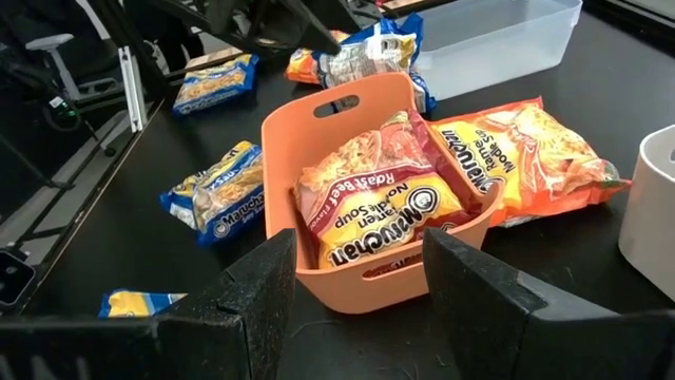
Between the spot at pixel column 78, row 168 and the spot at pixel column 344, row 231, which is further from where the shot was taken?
the spot at pixel column 78, row 168
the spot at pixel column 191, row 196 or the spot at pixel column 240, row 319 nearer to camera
the spot at pixel column 240, row 319
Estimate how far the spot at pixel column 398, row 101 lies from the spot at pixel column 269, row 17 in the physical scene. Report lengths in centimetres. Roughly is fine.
14 centimeters
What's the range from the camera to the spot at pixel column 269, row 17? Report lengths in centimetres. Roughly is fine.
29 centimeters
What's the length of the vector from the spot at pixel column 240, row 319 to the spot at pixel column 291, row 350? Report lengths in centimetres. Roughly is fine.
20 centimeters
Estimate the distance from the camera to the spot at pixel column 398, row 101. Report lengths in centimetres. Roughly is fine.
33 centimeters
